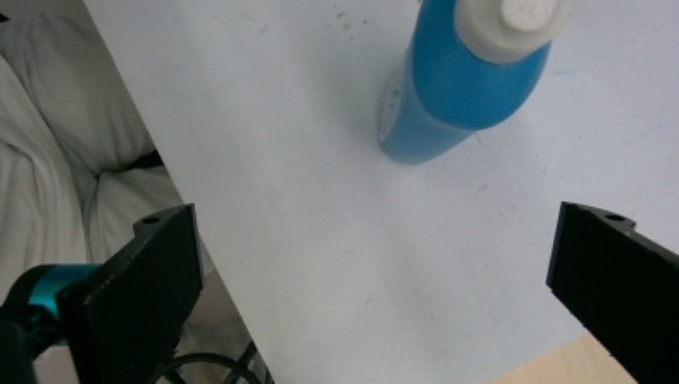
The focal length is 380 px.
[request] What's the distance to pixel 345,114 from the camera position (mm)? Digits only.
[reply] 304
[request] What's the distance to pixel 81,37 from the camera position (mm)? Digits only.
[reply] 439
[request] What's the distance to pixel 645,142 from the camera position (mm)? Digits only.
[reply] 305
[request] What's the distance to pixel 543,333 from the camera position (mm)? Digits only.
[reply] 304
